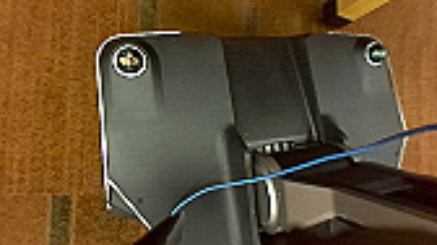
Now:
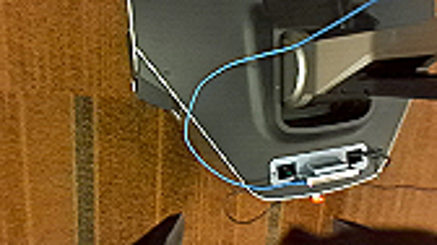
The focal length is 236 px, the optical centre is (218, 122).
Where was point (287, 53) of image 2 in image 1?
[259, 183]
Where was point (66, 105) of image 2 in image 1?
[42, 207]
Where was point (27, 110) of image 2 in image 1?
[1, 216]
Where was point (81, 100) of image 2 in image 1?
[60, 200]
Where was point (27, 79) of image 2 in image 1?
[4, 183]
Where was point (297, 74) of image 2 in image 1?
[270, 205]
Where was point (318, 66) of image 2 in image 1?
[289, 204]
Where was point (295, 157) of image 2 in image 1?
out of view
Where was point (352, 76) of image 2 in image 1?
[322, 222]
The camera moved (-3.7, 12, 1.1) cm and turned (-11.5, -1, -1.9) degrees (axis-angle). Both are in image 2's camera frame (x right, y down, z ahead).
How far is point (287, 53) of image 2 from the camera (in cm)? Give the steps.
Same point in image 1: (259, 183)
Lens distortion: small
Without the rotation = (259, 183) rotated by (11.5, 1, 1.9) degrees = (261, 136)
Shift in y = 136 - 53 = 83 px
Pixels from centre = 136 - 122 = 14 px
Depth = (focal length * move down - pixels from centre * move ahead) / shift = (236 * 12 - 14 * 1.1) / 83 = (2832 - 15.4) / 83 = 2816.6 / 83 = 33.9 cm
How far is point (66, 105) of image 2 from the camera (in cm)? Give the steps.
Same point in image 1: (42, 207)
Lens distortion: small
Without the rotation = (42, 207) rotated by (11.5, 1, 1.9) degrees = (55, 150)
Shift in y = 150 - 105 = 45 px
Pixels from centre = 150 - 122 = 28 px
Depth = (focal length * move down - pixels from centre * move ahead) / shift = (236 * 12 - 28 * 1.1) / 45 = (2832 - 30.8) / 45 = 2801.2 / 45 = 62.2 cm
